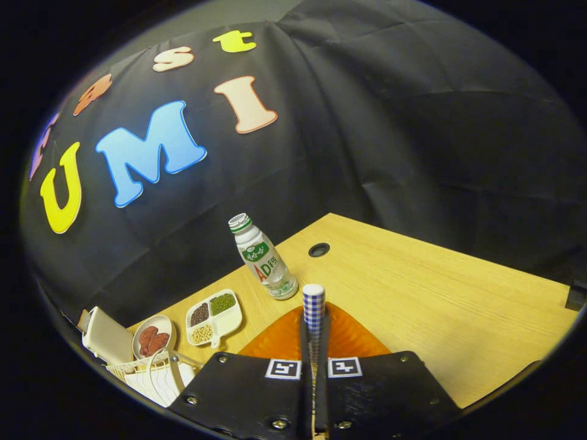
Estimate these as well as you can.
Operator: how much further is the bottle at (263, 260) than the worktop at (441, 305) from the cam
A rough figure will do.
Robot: 12 cm
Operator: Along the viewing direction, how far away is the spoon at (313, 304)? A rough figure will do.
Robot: 10 cm
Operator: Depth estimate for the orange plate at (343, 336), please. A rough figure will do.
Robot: 9 cm
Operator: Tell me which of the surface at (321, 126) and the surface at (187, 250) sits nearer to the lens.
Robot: the surface at (187, 250)
